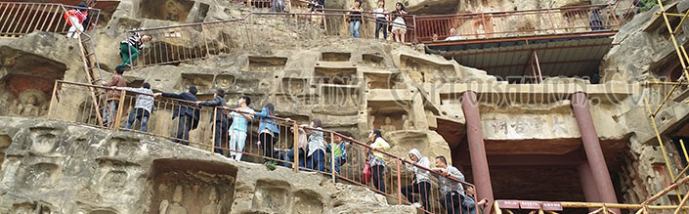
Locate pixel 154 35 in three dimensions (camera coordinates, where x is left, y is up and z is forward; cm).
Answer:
(446, 168, 1488)

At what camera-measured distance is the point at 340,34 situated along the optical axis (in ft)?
58.3

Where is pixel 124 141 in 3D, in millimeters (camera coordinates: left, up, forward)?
(3301, -513, 9484)

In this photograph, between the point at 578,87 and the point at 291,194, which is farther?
the point at 578,87

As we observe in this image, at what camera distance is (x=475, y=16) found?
20266mm

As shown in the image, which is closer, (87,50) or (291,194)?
(291,194)

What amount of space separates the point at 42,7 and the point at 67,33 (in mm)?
4974

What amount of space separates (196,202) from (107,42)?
6.36 m

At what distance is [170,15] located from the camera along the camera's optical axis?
18.2m

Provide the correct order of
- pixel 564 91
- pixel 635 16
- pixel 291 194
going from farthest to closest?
pixel 635 16, pixel 564 91, pixel 291 194

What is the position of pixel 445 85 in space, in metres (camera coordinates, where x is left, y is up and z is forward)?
(-2.29, 0.49, 14.37)

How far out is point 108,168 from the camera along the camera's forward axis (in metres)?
9.23

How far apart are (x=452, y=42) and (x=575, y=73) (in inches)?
167

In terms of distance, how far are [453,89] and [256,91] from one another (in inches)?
175

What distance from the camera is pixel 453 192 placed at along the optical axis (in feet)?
32.3

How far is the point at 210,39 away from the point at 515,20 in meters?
10.6

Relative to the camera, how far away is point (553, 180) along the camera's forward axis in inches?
676

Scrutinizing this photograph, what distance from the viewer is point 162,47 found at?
1484cm

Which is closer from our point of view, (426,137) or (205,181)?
(205,181)

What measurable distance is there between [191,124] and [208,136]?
759mm

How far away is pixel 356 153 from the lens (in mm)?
11570

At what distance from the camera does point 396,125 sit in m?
13.4

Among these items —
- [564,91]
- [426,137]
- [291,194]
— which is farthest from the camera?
[564,91]
